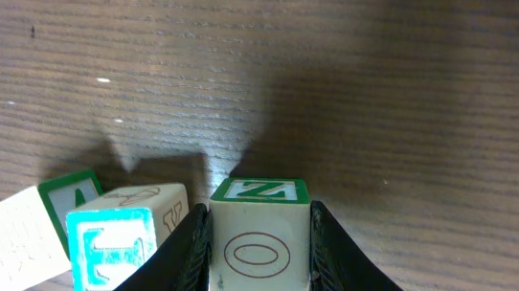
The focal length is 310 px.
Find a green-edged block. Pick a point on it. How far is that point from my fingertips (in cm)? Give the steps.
Where the fingertips would meet: at (253, 231), depth ≈ 9.5 cm
Green-edged block: at (279, 190), depth ≈ 9.5 cm
Forward = object depth - fingertip depth = 9.5 - 9.5 = 0.0 cm
Right of the fingertips ≈ 0.8 cm
Down from the fingertips ≈ -1.2 cm
Straight-line distance = sqrt(forward^2 + right^2 + down^2) = sqrt(0.0^2 + 0.8^2 + (-1.2)^2) = 1.4 cm
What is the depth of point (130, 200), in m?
0.104
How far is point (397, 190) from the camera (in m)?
0.113
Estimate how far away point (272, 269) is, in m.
0.080
